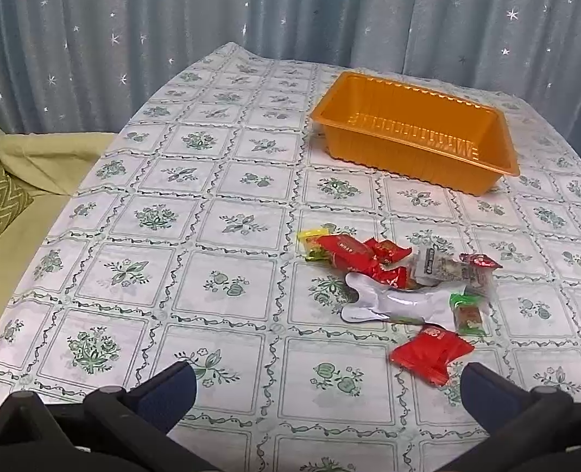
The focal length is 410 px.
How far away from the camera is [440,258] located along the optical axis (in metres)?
0.365

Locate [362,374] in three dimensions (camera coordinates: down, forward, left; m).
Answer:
(0.107, 0.299, -0.055)

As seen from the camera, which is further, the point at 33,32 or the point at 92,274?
the point at 33,32

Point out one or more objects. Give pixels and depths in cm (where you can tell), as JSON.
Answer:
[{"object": "clear-wrapped bar", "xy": [442, 270]}, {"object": "green-ended bar", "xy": [467, 315], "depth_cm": 32.8}, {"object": "white pouch", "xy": [396, 306], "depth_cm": 33.2}, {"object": "empty orange tray", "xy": [415, 132]}, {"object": "red packet", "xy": [427, 352], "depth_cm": 28.8}]

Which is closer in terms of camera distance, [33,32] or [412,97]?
[412,97]

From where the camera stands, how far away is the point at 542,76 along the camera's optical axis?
901 millimetres

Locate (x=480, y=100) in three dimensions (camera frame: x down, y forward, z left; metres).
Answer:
(-0.319, 0.820, -0.425)

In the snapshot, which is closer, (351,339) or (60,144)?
(351,339)

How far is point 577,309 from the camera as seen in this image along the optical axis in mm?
349

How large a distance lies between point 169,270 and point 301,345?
0.146m

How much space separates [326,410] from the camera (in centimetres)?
27.4

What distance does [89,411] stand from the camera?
8.3 centimetres

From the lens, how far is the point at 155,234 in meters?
0.414

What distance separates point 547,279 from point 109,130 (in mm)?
1141

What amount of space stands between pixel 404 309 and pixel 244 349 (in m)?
0.138

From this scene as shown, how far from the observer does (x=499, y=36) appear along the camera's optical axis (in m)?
0.822

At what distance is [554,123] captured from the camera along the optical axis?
99.0cm

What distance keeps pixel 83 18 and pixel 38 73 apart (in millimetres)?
231
